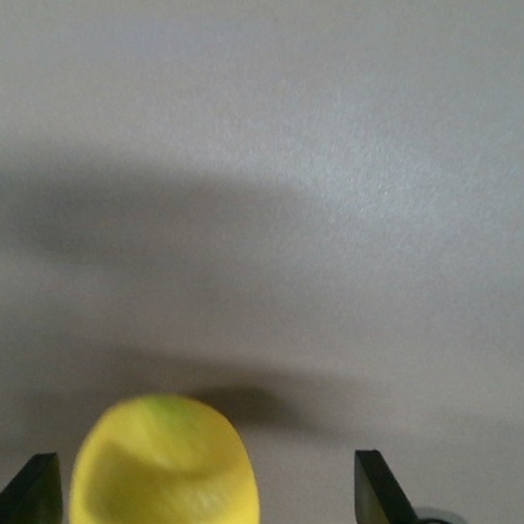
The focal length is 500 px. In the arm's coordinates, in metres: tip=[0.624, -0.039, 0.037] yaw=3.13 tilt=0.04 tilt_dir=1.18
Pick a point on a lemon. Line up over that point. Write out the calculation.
Lemon: pixel (165, 493)
Going straight down, the gripper lands at: (209, 458)
Offset right in the picture: about -0.010 m
Offset up in the picture: about 0.006 m, ignoring height (the point only appears below the landing spot because of the viewpoint)
Picture right, in the arm's axes = (cos(yaw), sin(yaw)) = (cos(3.13), sin(3.13)) = (-1.000, 0.012)
Picture up, in the arm's axes = (-sin(yaw), cos(yaw)) = (-0.012, -1.000)
Move = offset right * picture right + offset up * picture up = -0.010 * (-1.000, 0.012) + 0.006 * (-0.012, -1.000) = (0.010, -0.006) m
New position = tip + move = (0.624, -0.039) + (0.010, -0.006) = (0.634, -0.045) m
Distance to move = sqrt(0.010^2 + (-0.006)^2) = 0.012 m
Lined up before moving (within 0.02 m)? 0.012 < 0.02, so yes
